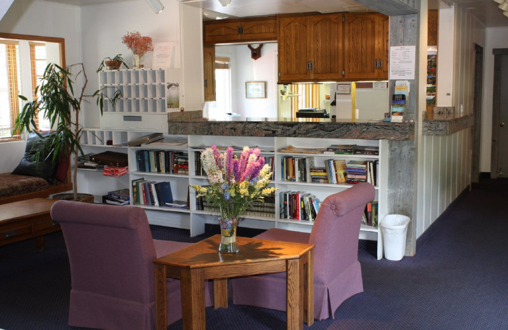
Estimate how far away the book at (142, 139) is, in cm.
595.7
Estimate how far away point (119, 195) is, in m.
6.336
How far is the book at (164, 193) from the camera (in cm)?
597.3
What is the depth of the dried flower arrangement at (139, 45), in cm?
598.4
